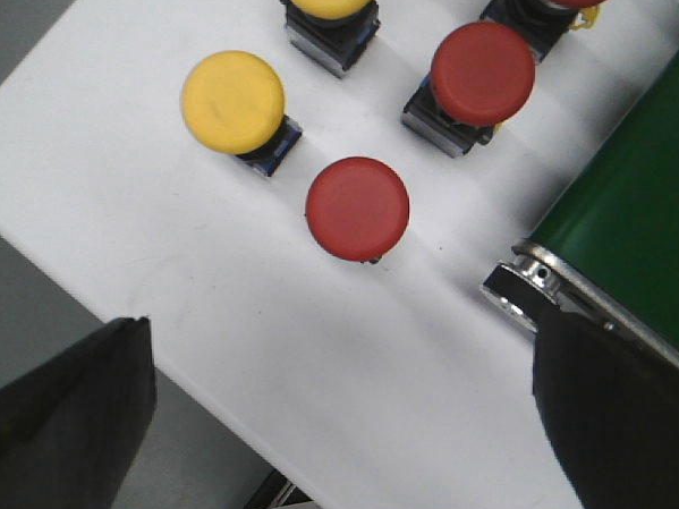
Compute the depth of the point at <483, 299> in camera coordinates. Report lengths in m. Leave out the unit.

0.274

which is nearer, the point at <60, 211> or the point at <85, 451>

point at <85, 451>

the point at <220, 395> or the point at <25, 321> nearer to camera

point at <220, 395>

Please identify which of the point at <9, 103> and the point at <105, 477> is nearest the camera.

point at <105, 477>

Distance of the point at <25, 321> relative to the point at <9, 103> (m)? Leave out the unit.

0.882

Measure the straight-line distance from the point at <483, 299> to the point at <220, 395>. Report lengths in m. Leave out the unit.

0.136

distance from the point at <85, 451> to the point at <105, 477> (m)? Leave out the unit.

0.009

